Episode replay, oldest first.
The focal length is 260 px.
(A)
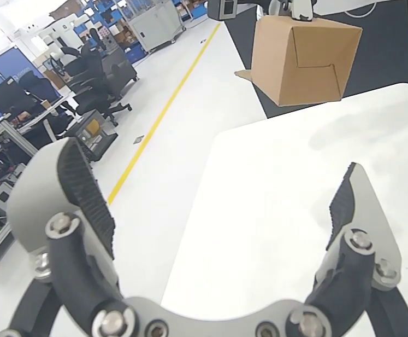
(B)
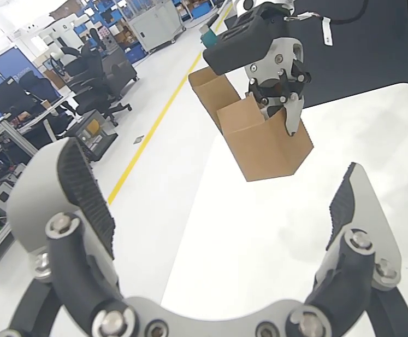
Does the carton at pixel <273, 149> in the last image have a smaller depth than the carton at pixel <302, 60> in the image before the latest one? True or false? false
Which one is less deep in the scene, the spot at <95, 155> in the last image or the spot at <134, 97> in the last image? the spot at <95, 155> in the last image
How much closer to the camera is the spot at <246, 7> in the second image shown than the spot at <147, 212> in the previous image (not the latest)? 1.61 metres
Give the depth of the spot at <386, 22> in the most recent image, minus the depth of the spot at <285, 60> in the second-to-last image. 0.75 metres
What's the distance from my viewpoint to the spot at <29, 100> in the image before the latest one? 2.77 metres
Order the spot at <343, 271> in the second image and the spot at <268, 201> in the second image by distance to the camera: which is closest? the spot at <343, 271> in the second image
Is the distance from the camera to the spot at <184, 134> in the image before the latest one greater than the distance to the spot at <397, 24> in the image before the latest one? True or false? true
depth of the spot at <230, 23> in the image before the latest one 1.18 metres
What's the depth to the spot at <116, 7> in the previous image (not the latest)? 5.79 metres
